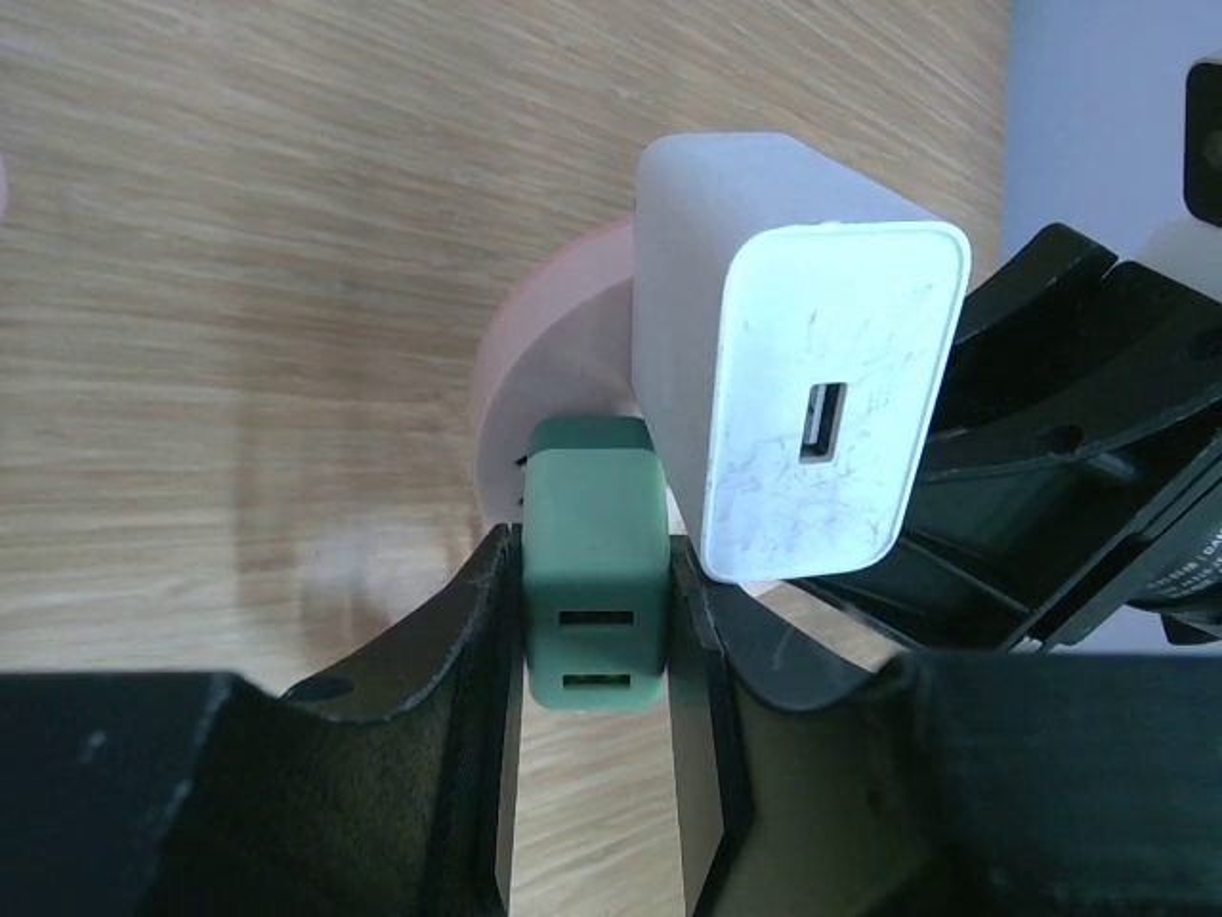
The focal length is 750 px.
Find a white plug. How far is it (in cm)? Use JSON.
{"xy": [799, 291], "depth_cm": 9.0}
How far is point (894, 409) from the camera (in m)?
0.10
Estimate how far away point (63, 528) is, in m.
0.22
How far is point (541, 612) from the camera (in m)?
0.13
